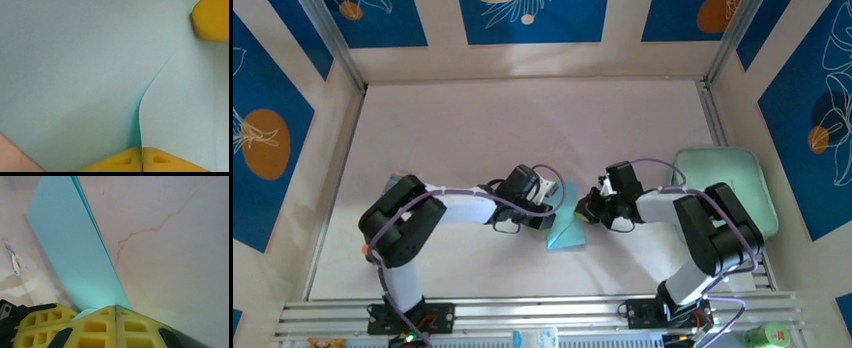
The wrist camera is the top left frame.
How far away from the viewer does point (116, 135) sit (inches)?
Around 3.7 in.

Estimate the distance from the camera to the paper near (64, 26). Give it in inches.
Around 3.4 in.

depth from camera for point (66, 5)
Give it in inches.
Around 3.4 in.

Give me the range from the camera to point (12, 105). Give it in inches.
Around 3.2 in.

How far apart are point (25, 146) and the paper near (64, 26) in real space, point to point (inches)?
Around 1.6 in.

